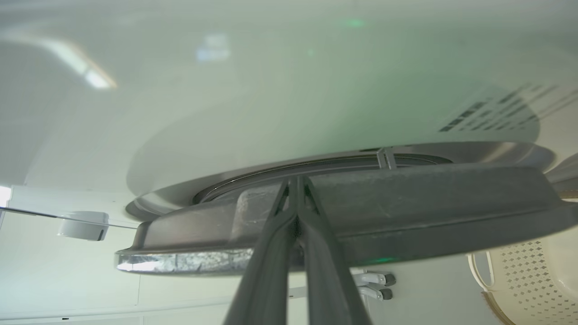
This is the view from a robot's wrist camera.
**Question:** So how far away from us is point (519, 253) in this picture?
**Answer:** Roughly 39.1 cm

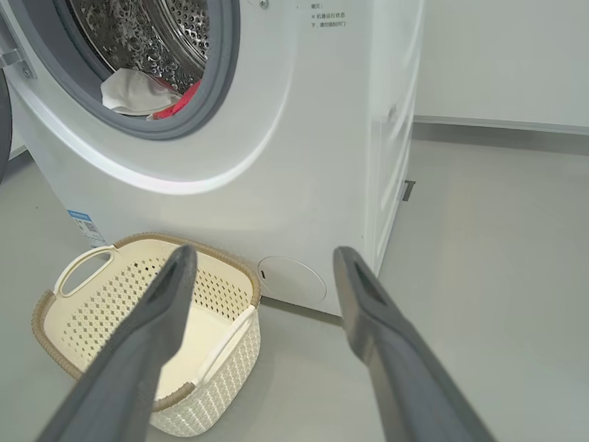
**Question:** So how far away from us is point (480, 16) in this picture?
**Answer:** Roughly 75.8 cm

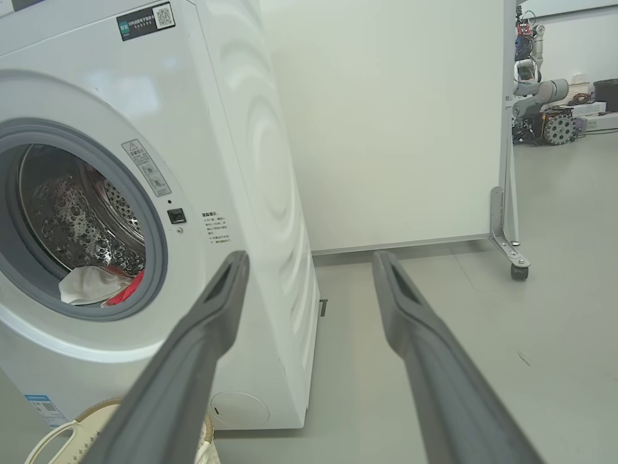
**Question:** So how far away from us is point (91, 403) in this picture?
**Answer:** Roughly 58.0 cm

